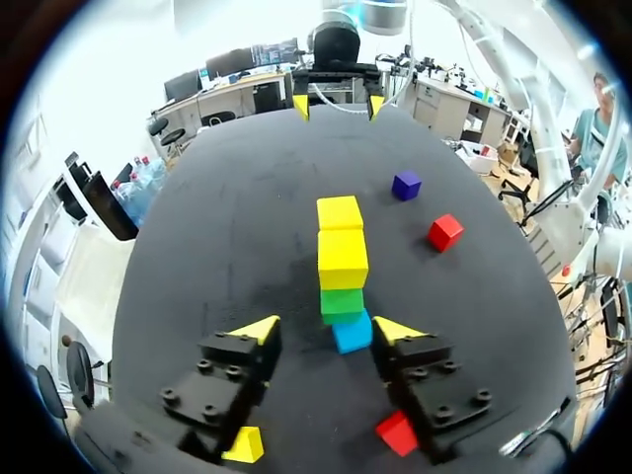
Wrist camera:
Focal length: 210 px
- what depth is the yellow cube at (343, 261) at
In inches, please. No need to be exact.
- 5 inches
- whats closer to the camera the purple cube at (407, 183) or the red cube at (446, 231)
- The red cube
